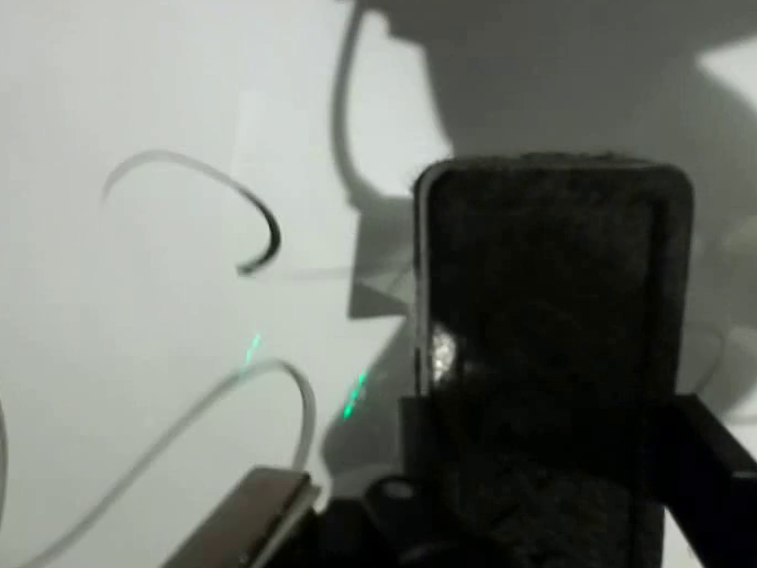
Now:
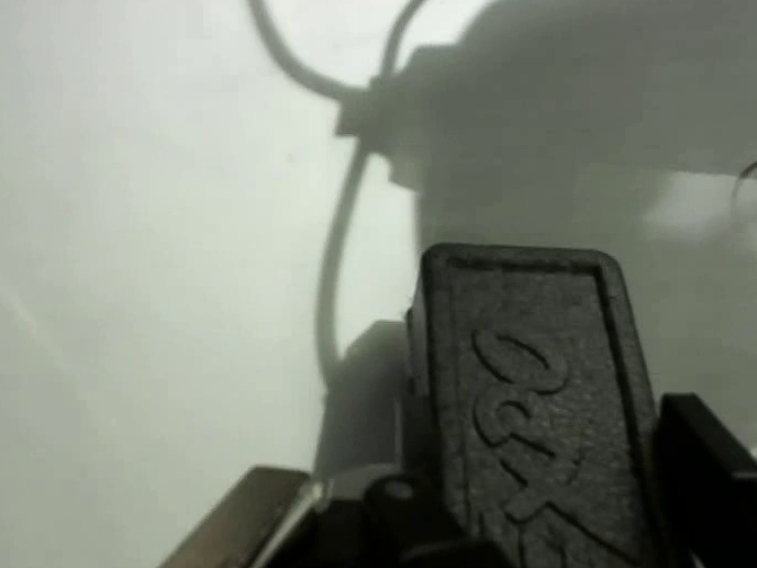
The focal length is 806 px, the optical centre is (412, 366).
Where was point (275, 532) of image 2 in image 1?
on the gripper
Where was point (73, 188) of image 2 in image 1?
out of view
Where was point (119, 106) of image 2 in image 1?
out of view
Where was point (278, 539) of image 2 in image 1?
on the gripper
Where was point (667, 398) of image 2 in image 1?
on the gripper
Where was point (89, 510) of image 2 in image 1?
out of view
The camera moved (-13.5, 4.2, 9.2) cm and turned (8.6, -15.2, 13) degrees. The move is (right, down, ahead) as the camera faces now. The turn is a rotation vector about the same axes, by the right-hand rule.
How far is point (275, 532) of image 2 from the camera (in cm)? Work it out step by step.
Same point in image 1: it moves with the camera, so can't triangulate
Estimated depth ~ 11.0 cm
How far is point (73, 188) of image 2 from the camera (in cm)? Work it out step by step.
Same point in image 1: out of view, so can't triangulate
Estimated depth ~ 28.9 cm
